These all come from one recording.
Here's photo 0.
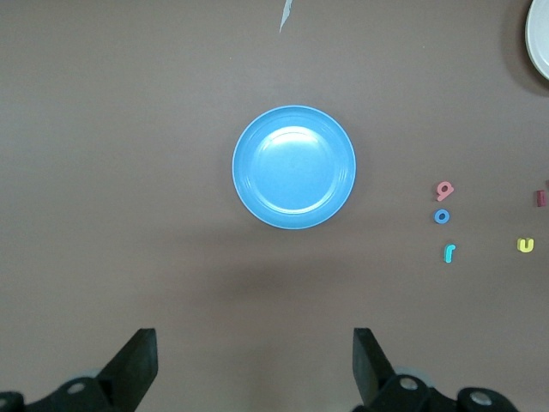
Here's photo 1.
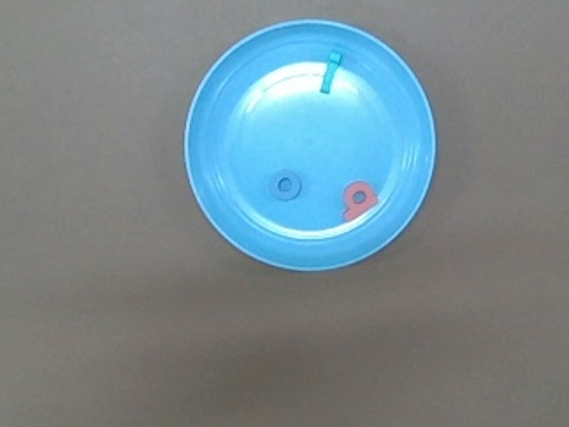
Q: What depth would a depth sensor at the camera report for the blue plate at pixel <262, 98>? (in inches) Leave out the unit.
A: 21.7
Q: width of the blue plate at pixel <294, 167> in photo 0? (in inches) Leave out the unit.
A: 7.9
